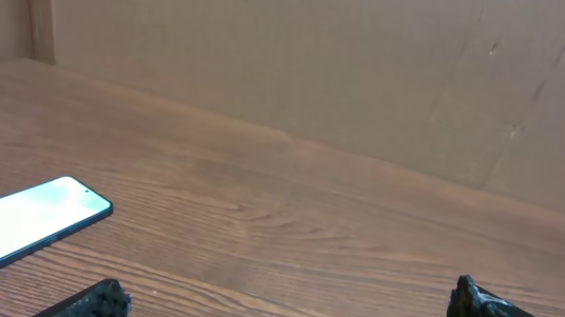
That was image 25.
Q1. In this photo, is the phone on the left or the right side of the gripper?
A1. left

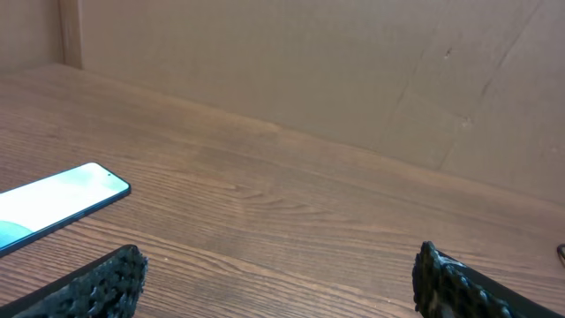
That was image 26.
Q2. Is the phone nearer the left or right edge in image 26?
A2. left

